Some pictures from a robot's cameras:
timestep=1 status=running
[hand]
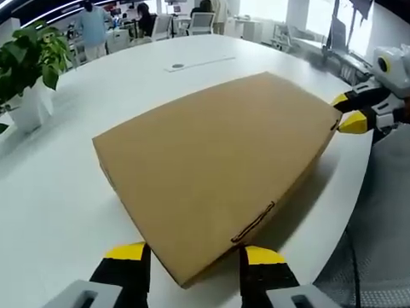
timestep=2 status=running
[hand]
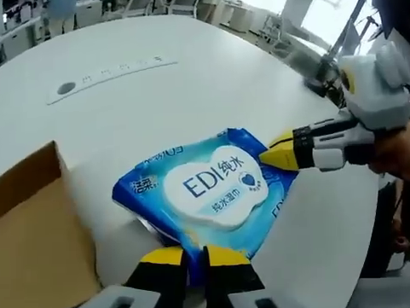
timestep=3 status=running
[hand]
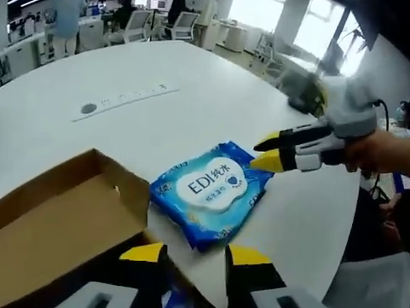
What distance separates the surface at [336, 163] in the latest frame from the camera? The depth is 175 millimetres.
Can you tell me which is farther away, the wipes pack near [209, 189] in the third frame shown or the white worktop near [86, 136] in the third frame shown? The white worktop is further.
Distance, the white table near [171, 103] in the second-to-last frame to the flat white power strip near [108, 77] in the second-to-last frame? Roughly 155 millimetres.
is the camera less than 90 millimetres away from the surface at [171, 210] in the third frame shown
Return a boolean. false
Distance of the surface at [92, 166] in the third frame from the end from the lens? It's 251 millimetres away.
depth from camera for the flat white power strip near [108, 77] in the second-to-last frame Approximately 293 millimetres.
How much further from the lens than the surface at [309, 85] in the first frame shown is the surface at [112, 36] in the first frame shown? by 1617 millimetres
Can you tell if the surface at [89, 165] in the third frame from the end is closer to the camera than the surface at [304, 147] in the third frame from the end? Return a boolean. false
